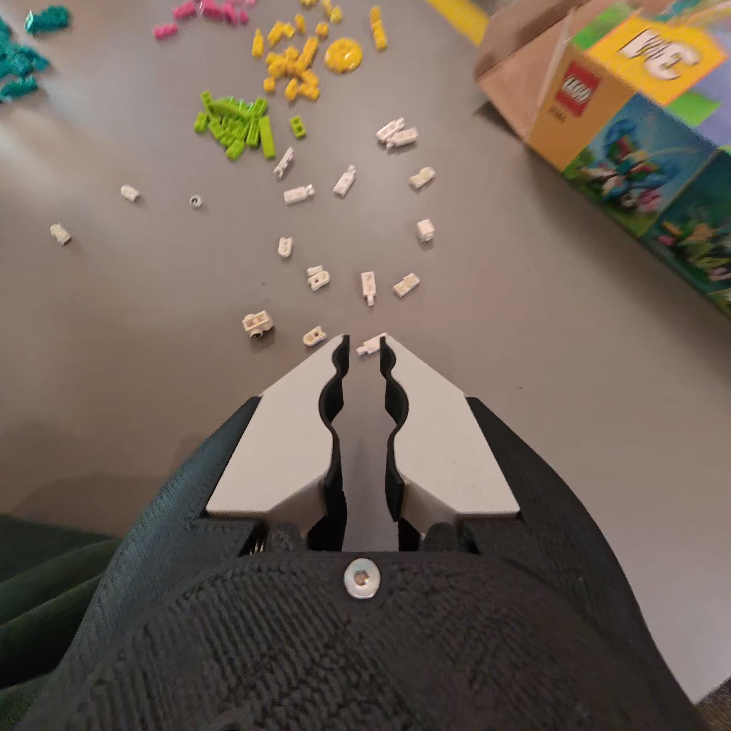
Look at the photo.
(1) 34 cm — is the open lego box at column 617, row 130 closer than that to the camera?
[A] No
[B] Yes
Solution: B
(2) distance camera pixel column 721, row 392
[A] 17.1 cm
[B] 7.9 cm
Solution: A
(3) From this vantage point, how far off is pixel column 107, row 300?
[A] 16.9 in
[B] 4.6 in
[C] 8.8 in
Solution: C
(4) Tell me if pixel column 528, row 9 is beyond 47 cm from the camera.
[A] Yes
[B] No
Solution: B
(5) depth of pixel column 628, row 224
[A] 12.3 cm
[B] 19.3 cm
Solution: B
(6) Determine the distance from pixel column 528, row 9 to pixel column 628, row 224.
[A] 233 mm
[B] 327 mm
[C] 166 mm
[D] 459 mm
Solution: C
